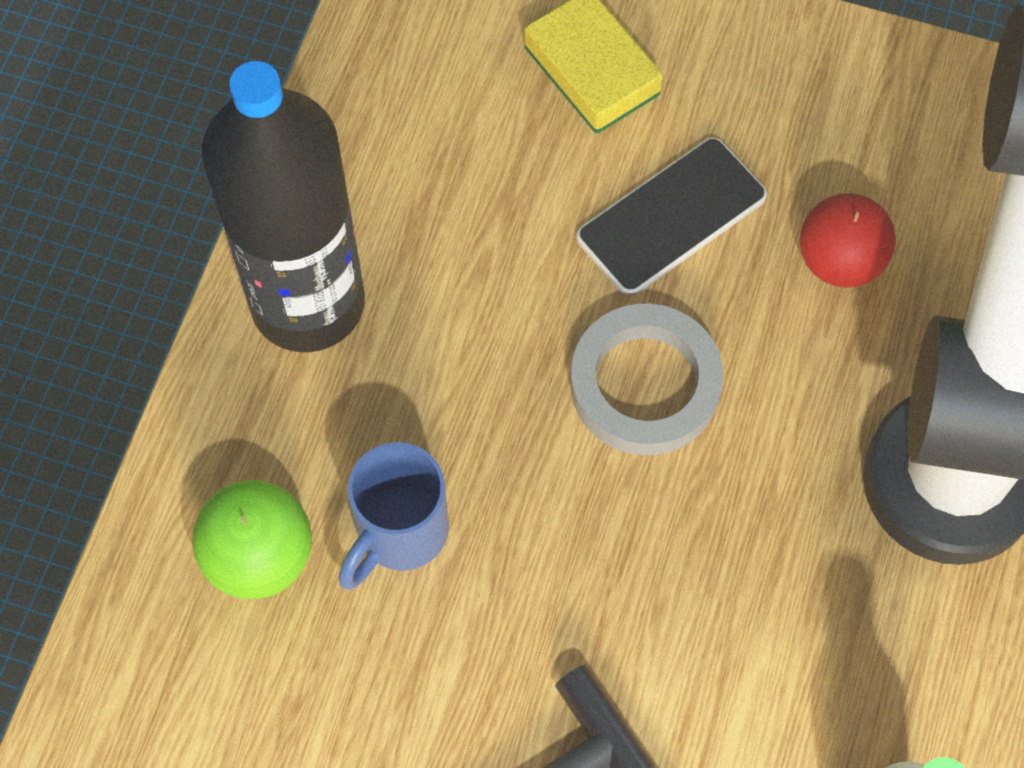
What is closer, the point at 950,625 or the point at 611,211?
the point at 950,625

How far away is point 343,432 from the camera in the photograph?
1358 millimetres

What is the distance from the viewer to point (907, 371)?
1377mm

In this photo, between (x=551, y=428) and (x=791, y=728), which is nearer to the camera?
(x=791, y=728)

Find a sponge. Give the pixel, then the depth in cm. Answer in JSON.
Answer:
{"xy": [593, 62], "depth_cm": 144.3}

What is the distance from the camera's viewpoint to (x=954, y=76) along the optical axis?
147.4 cm

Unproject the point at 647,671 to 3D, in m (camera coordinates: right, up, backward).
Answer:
(0.095, -0.202, -1.290)

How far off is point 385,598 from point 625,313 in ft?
0.90

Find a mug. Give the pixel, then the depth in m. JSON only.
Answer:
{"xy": [395, 503], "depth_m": 1.333}

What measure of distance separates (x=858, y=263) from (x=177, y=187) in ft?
4.23

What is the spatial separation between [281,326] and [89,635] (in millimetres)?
259

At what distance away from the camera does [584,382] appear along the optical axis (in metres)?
1.35

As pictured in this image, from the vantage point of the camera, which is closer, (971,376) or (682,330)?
(971,376)

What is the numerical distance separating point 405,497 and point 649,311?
228 mm

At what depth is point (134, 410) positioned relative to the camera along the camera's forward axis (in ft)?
7.57

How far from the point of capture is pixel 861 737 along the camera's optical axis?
127.3cm

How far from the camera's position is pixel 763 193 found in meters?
1.42

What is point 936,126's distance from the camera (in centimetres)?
145.6

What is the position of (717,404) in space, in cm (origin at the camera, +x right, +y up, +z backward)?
(15.2, -1.5, -135.7)
